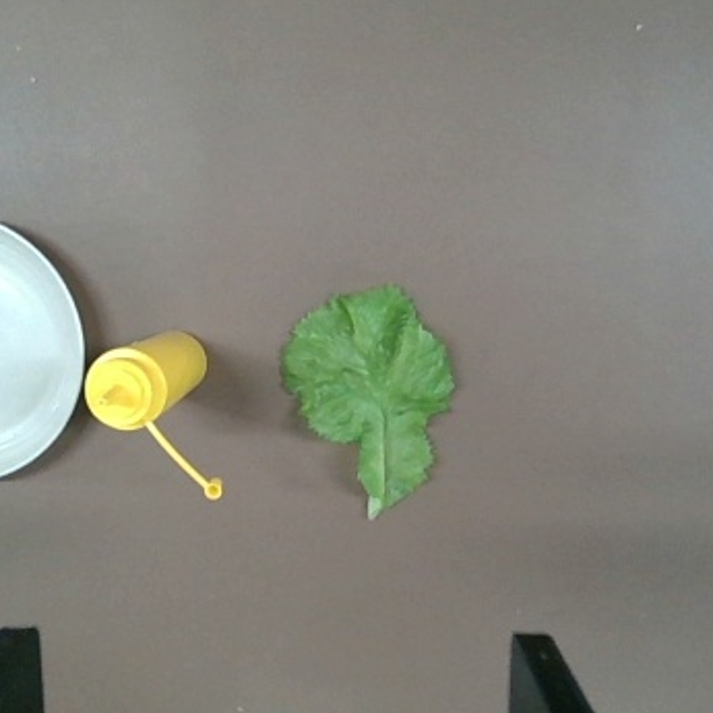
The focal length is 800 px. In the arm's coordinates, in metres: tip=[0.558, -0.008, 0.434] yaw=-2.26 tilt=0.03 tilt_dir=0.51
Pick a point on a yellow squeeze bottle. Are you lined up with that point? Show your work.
Yellow squeeze bottle: at (139, 379)
Spot straight below the gripper: (334, 383)
Gap right in the image ≈ -0.105 m
Gap up in the image ≈ 0.021 m
Image right, in the arm's axes = (cos(yaw), sin(yaw)) = (cos(-2.26), sin(-2.26)) = (-0.636, -0.772)
Image up, in the arm's axes = (-sin(yaw), cos(yaw)) = (0.772, -0.636)
Move = gap right * image right + gap up * image up = -0.105 * (-0.636, -0.772) + 0.021 * (0.772, -0.636) = (0.083, 0.068) m
Target = tip + move = (0.558, -0.008) + (0.083, 0.068) = (0.641, 0.060) m
Length of the move = sqrt(0.083^2 + 0.068^2) = 0.107 m
Lined up (within 0.02 m)? 0.107 >= 0.02, so no
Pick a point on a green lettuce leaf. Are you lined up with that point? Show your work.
Green lettuce leaf: at (368, 377)
Spot straight below the gripper: (334, 383)
Gap right in the image ≈ 0.025 m
Gap up in the image ≈ 0.005 m
Image right, in the arm's axes = (cos(yaw), sin(yaw)) = (cos(-2.26), sin(-2.26)) = (-0.636, -0.772)
Image up, in the arm's axes = (-sin(yaw), cos(yaw)) = (0.772, -0.636)
Move = gap right * image right + gap up * image up = 0.025 * (-0.636, -0.772) + 0.005 * (0.772, -0.636) = (-0.012, -0.022) m
Target = tip + move = (0.558, -0.008) + (-0.012, -0.022) = (0.546, -0.030) m
Length of the move = sqrt((-0.012)^2 + (-0.022)^2) = 0.025 m
Lined up (within 0.02 m)? 0.025 >= 0.02, so no
